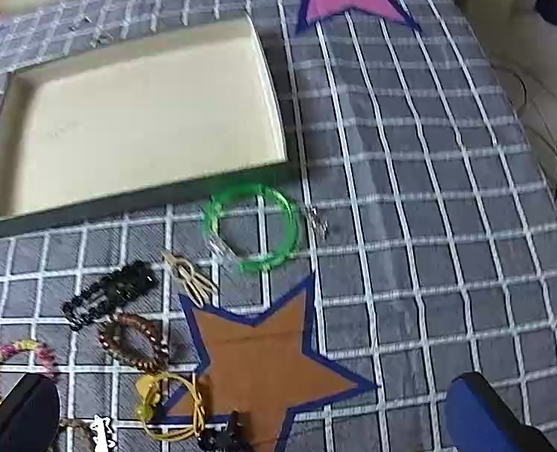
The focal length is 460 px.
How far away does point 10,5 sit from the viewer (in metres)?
0.737

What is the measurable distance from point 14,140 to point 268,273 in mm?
318

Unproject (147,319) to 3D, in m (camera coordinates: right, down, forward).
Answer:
(-0.100, 0.071, 0.334)

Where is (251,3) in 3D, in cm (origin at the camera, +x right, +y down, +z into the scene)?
(-3.0, -28.0, 52.7)

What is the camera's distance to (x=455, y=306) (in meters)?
0.338

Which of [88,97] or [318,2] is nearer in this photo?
[88,97]

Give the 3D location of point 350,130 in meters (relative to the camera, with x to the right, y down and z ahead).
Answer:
(0.067, -0.089, 0.419)

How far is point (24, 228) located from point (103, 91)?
177 millimetres

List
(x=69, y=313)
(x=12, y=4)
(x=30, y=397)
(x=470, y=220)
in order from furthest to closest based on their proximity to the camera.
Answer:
(x=12, y=4) → (x=470, y=220) → (x=69, y=313) → (x=30, y=397)

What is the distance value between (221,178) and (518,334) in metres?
0.273

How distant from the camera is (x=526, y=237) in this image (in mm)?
364

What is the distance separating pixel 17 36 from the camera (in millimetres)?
542

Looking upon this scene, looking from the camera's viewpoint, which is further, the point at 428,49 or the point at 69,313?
the point at 428,49

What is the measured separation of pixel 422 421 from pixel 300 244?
0.168 meters

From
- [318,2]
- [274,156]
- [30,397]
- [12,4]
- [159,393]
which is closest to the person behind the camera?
[30,397]

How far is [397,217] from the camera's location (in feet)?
1.237

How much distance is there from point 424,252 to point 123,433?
0.274 meters

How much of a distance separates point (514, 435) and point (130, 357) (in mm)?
297

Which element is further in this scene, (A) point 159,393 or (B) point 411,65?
(B) point 411,65

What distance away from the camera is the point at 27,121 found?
451 mm

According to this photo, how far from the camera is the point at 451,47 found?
481 mm

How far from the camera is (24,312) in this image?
347 mm

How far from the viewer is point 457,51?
47.7cm
